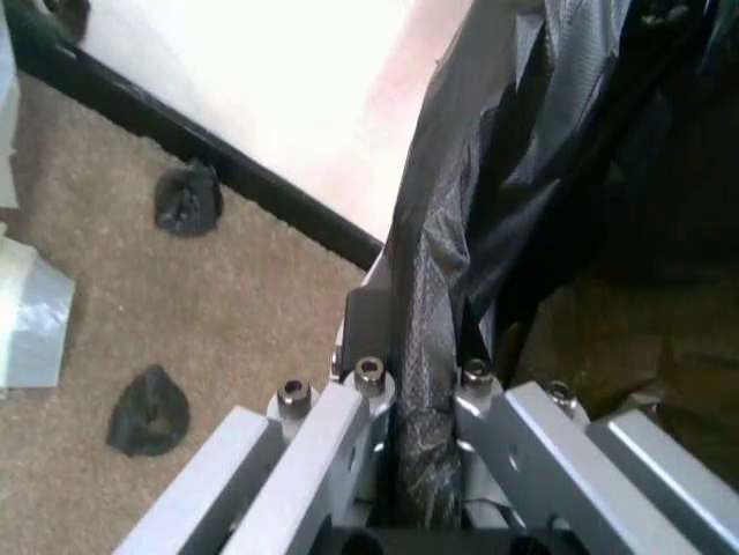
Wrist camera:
Query: Estimate the camera's range to point x=219, y=394. Give it in m.
Result: 0.386 meters
Query: I'm trying to tell which is farther from the camera, point x=208, y=220 or point x=277, y=72.
Result: point x=208, y=220
Query: Say the depth of point x=105, y=512. Give it in m.
Result: 0.311 meters
Query: point x=365, y=153 or point x=269, y=39 nearer to camera
Result: point x=269, y=39
Query: How far does point x=193, y=408 lie from the point of view of this shot? Give it in m.
Result: 0.369 meters
Query: Point x=193, y=408 to point x=365, y=153, how far? Give it in m.
Result: 0.267 meters
Query: Compute the norm of the vector from point x=269, y=39 to point x=219, y=394. Give it in m.
Result: 0.265 meters
